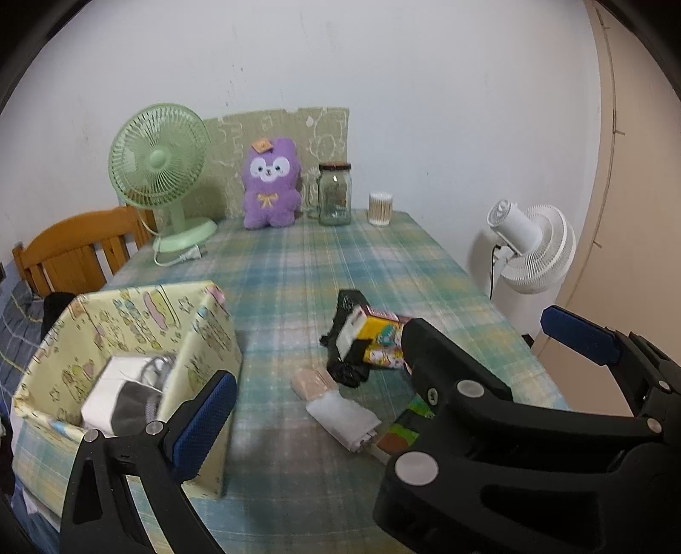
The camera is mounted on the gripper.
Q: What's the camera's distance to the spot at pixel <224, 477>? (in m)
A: about 0.157 meters
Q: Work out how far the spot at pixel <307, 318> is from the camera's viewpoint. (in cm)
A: about 32.1 centimeters
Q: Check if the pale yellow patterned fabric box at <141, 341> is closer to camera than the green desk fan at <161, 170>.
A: yes
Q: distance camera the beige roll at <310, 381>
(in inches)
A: about 8.8 inches
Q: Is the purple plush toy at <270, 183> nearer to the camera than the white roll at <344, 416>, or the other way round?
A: the white roll
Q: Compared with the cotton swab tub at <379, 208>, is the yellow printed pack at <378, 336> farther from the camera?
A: no
